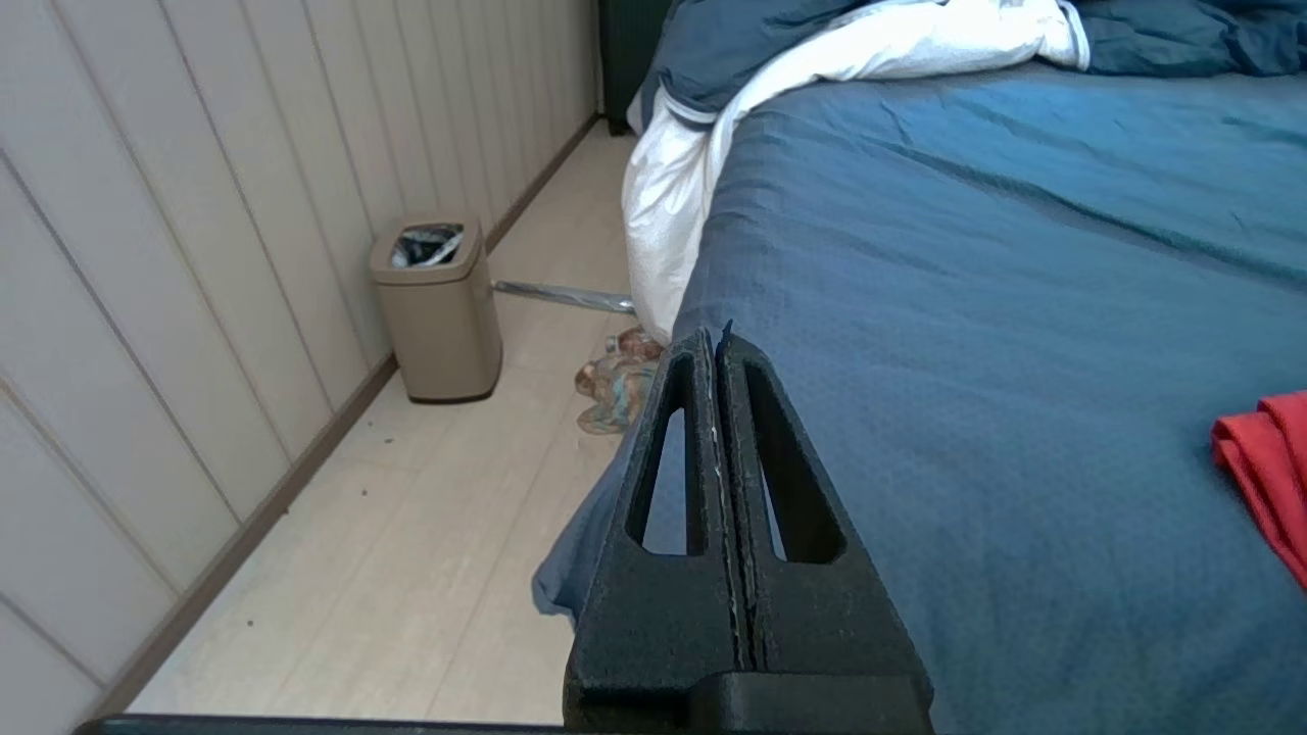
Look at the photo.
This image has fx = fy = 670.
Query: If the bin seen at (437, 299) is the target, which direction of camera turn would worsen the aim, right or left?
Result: right
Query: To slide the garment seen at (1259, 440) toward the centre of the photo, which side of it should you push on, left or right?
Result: right
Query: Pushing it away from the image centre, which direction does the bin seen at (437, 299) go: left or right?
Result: left
